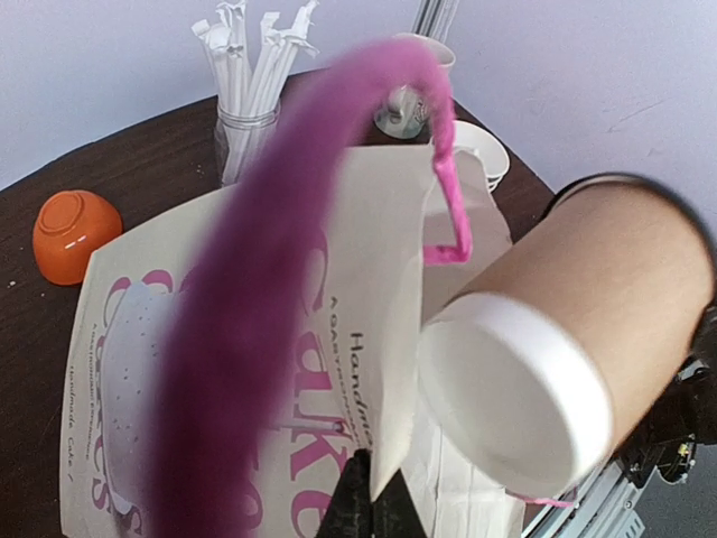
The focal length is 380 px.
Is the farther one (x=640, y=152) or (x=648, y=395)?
(x=640, y=152)

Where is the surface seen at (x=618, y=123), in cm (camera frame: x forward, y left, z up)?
(46.4, -38.9, 24.3)

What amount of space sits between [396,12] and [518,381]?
731 millimetres

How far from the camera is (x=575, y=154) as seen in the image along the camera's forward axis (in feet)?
1.817

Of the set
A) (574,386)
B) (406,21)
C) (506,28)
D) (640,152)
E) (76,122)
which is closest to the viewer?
(574,386)

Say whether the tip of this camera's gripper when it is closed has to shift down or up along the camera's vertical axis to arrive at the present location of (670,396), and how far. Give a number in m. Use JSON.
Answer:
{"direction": "down", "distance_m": 0.096}

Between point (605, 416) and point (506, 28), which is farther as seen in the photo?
point (506, 28)

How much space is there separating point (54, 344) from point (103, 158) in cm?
26.5

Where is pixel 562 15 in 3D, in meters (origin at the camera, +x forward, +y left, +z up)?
(0.442, -0.308, 0.421)

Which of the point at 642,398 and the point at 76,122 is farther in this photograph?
the point at 76,122

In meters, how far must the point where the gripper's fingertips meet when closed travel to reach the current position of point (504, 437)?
0.039

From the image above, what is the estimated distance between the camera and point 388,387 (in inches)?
3.27

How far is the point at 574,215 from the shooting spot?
4.31 inches

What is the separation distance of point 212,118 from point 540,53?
0.538 meters

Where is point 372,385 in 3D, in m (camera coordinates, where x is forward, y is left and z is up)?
(0.090, -0.001, -0.026)

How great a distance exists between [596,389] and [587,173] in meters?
0.609

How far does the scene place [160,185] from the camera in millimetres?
407

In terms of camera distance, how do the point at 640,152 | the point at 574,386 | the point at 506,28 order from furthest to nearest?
the point at 506,28 → the point at 640,152 → the point at 574,386

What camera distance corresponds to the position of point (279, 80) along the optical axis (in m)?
0.290

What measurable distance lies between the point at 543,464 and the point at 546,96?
64.0cm

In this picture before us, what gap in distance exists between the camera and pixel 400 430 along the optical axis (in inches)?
3.10

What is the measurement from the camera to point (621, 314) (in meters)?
0.084

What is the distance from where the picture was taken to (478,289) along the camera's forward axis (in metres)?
0.099

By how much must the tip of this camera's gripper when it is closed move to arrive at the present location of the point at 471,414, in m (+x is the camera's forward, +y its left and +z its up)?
(0.013, -0.030, 0.012)

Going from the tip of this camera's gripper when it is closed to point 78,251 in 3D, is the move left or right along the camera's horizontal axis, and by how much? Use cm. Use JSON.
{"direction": "left", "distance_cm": 30.0}

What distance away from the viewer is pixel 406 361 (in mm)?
86

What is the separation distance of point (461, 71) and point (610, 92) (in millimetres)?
308
